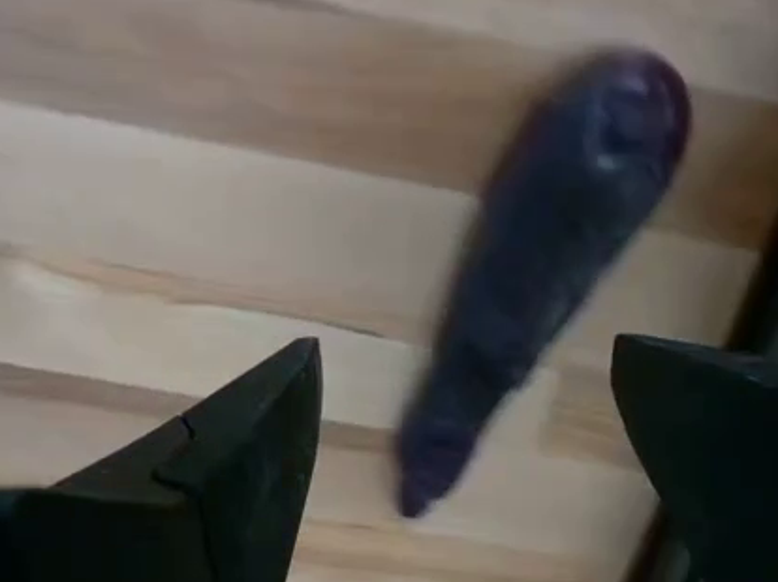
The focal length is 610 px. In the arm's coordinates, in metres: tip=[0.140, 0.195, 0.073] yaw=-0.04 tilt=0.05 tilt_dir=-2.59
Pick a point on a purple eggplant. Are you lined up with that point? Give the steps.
Purple eggplant: pixel (555, 256)
Going straight down, the gripper lands at: (462, 213)
Offset right in the image ≈ 0.025 m
Offset up in the image ≈ -0.005 m
Image right, in the arm's axes = (cos(yaw), sin(yaw)) = (cos(-0.04), sin(-0.04)) = (0.999, -0.040)
Image up, in the arm's axes = (-sin(yaw), cos(yaw)) = (0.040, 0.999)
Move = offset right × image right + offset up × image up = 0.025 × (0.999, -0.040) + (-0.005) × (0.040, 0.999) = (0.025, -0.006) m
Target = tip + move = (0.140, 0.195) + (0.025, -0.006) = (0.165, 0.189) m
Length of the move = √(0.025² + (-0.006)²) = 0.026 m
Lined up (within 0.02 m)? 0.026 ≥ 0.02, so no
